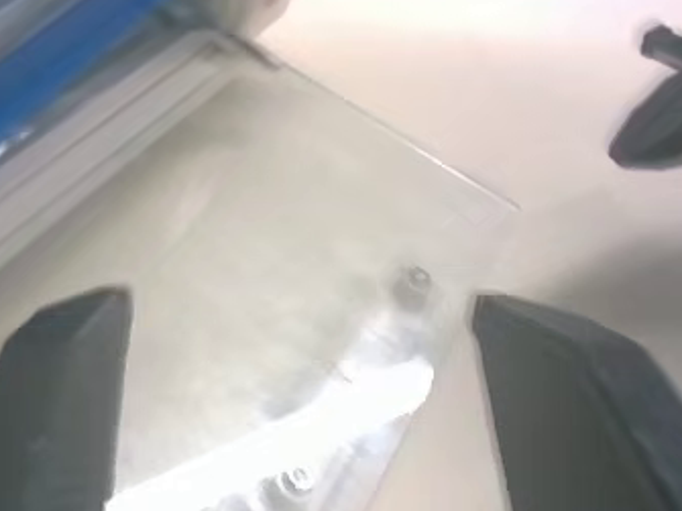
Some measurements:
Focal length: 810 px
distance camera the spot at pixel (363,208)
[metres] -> 0.322 metres
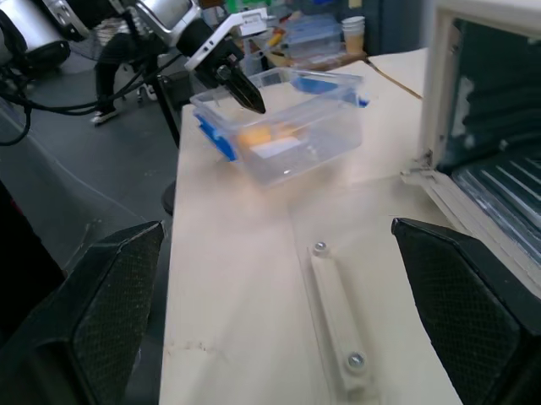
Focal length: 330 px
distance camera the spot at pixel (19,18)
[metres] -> 0.327 metres
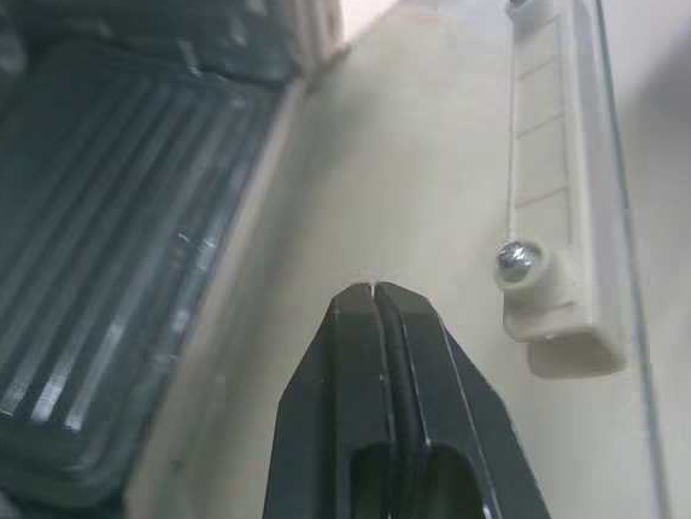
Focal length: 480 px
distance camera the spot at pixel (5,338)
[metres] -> 0.186 metres
